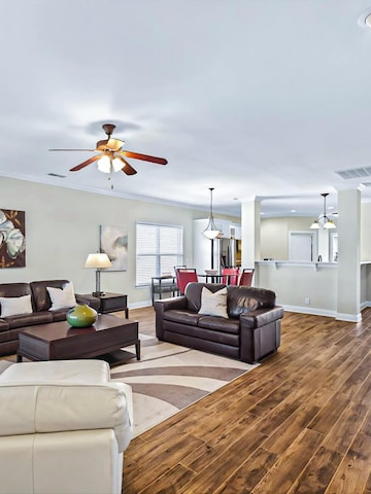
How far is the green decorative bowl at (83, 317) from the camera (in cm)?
383.4
